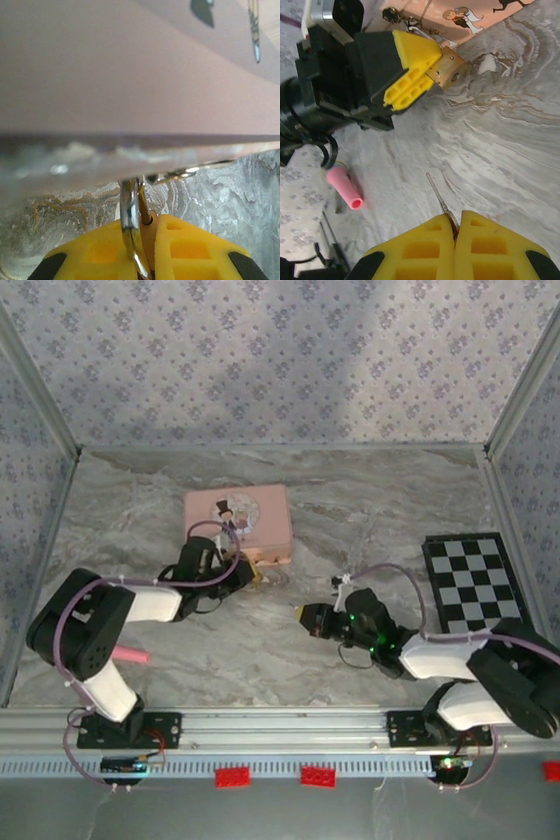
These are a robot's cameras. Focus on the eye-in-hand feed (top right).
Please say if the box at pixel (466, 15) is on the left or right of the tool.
right
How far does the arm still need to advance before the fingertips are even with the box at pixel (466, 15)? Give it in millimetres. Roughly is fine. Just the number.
156
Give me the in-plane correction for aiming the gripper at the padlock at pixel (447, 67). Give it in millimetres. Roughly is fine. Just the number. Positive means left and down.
[+5, -46]
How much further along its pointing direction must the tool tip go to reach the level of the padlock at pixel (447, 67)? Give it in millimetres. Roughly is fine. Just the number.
127
